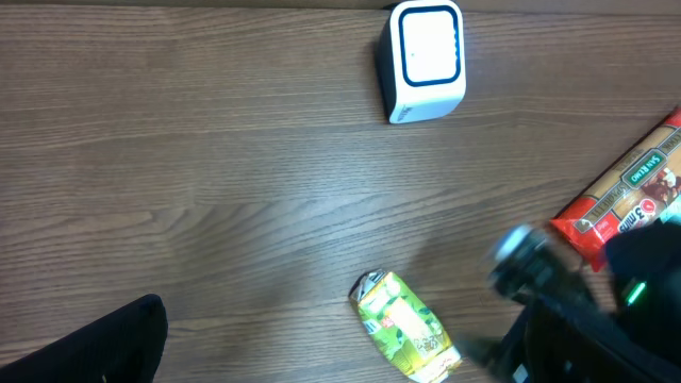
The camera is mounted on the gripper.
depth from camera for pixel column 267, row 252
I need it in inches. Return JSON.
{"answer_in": 15.9}
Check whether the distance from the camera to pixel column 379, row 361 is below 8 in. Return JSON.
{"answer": false}
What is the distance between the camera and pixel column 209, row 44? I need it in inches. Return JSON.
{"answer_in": 16.8}
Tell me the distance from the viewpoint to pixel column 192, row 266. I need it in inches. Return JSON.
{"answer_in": 15.2}
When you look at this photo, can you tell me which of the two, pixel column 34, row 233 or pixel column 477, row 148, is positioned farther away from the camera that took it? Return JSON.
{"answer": "pixel column 477, row 148"}
